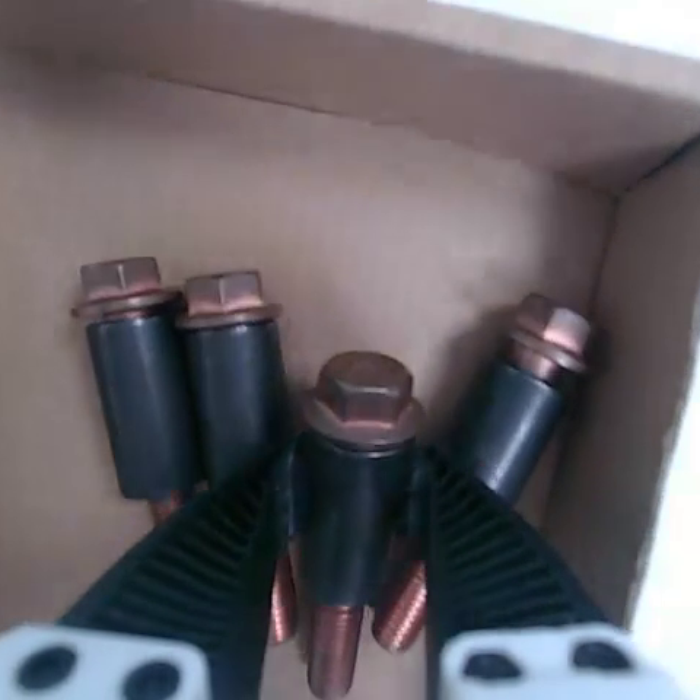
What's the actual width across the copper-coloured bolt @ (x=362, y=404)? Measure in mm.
19
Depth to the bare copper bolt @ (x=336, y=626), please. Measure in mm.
132
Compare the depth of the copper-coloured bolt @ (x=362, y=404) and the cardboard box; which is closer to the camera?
copper-coloured bolt
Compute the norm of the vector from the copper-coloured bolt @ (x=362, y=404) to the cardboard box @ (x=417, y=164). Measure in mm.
55
